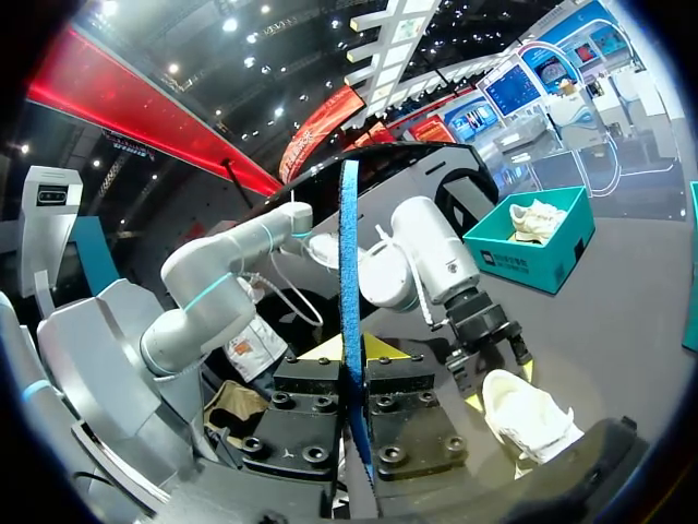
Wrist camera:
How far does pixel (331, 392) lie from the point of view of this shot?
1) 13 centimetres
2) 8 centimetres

2)

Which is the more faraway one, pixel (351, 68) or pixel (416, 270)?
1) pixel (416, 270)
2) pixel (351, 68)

2)

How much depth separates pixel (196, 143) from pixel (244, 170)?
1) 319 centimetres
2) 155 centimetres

2)

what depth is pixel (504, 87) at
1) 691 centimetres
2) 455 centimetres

2)

